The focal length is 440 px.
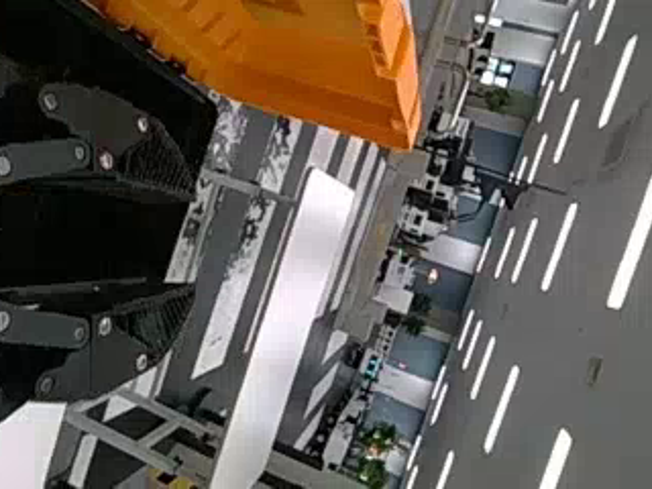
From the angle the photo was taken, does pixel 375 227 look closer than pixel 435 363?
Yes

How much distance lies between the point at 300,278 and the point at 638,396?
288.0cm

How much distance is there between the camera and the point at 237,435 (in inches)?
51.03

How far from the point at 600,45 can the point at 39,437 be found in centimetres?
989.8

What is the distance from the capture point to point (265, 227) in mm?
2981

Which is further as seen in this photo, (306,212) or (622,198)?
(622,198)

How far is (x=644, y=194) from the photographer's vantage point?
3989 mm

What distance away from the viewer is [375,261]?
7910 mm

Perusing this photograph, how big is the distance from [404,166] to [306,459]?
4.860 meters

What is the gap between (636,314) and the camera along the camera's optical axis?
3.355 meters

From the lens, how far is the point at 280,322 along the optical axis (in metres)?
1.336

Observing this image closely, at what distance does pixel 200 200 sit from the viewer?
211.3cm

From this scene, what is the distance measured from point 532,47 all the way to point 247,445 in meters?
13.986

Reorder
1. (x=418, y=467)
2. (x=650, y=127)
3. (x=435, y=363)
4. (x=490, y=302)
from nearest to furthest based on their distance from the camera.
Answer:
(x=650, y=127)
(x=490, y=302)
(x=418, y=467)
(x=435, y=363)

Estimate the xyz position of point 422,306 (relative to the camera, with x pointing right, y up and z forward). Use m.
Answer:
(3.014, -1.933, 13.687)

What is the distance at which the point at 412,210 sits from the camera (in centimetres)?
917.8

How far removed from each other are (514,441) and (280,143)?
4.548 metres

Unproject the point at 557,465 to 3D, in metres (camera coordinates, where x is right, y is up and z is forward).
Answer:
(1.996, -1.911, 3.741)

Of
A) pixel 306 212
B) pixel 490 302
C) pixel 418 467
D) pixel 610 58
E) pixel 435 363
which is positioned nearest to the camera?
pixel 306 212

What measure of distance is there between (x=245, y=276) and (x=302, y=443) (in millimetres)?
6143

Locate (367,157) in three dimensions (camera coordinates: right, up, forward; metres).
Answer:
(0.492, 1.016, 5.171)

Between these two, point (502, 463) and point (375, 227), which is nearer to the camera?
point (502, 463)

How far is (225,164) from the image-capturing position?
7.246 feet
